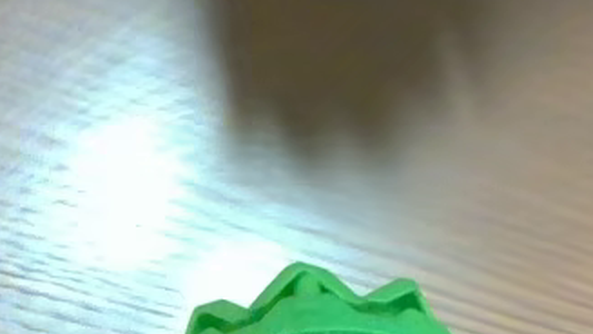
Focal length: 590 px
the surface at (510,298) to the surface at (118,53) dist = 12.2cm.
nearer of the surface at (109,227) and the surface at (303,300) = The surface at (303,300).
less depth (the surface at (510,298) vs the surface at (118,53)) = The surface at (118,53).
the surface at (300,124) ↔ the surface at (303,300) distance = 6.8cm.
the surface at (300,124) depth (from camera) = 14.1cm.
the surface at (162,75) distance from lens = 13.6cm.
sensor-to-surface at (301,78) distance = 13.7cm.
